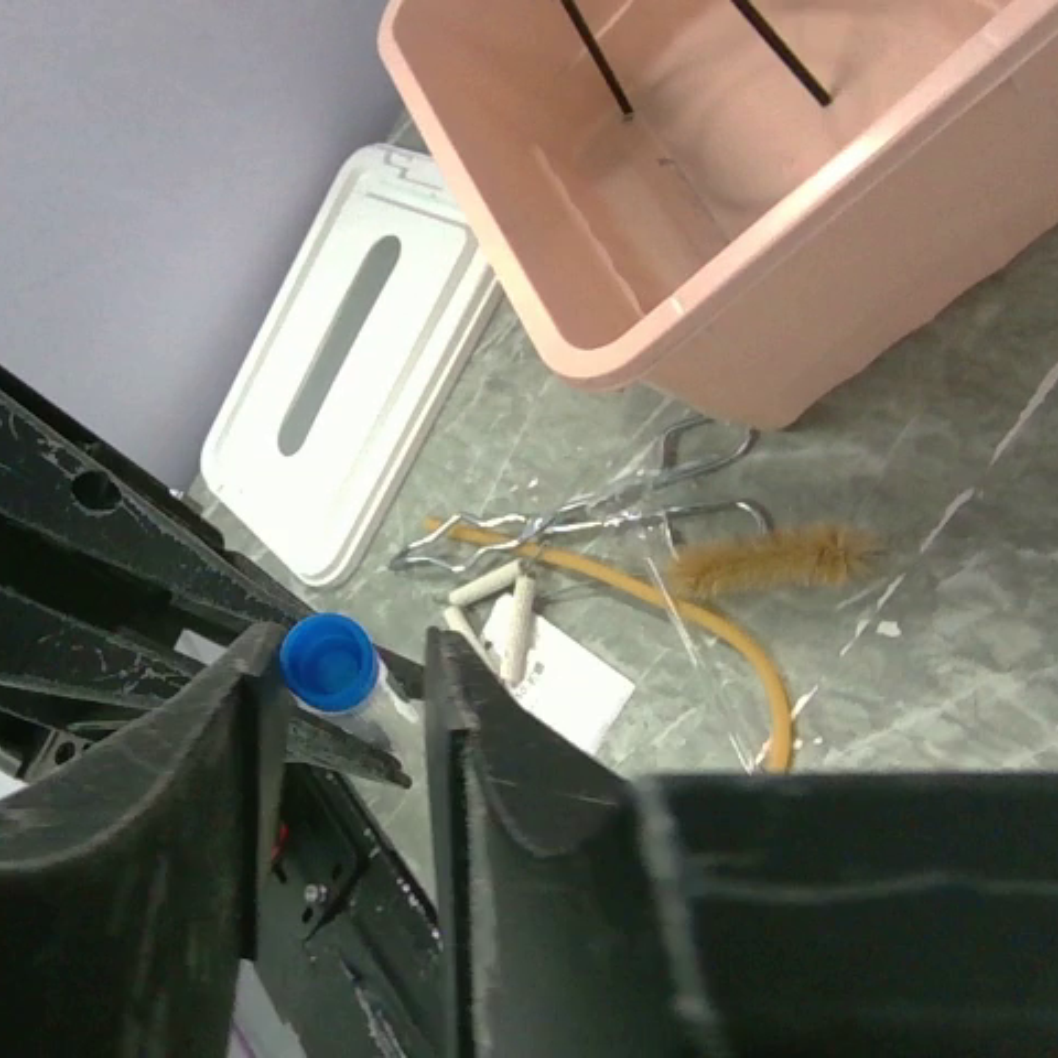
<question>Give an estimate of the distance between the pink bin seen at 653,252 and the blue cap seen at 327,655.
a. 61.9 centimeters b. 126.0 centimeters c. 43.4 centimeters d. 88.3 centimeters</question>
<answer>c</answer>
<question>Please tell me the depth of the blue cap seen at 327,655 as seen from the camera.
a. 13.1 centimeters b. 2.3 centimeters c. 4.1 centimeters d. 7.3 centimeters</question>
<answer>a</answer>
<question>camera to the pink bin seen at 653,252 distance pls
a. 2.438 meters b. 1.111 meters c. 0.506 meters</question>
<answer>c</answer>
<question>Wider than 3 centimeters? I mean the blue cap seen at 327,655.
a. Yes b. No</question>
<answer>b</answer>
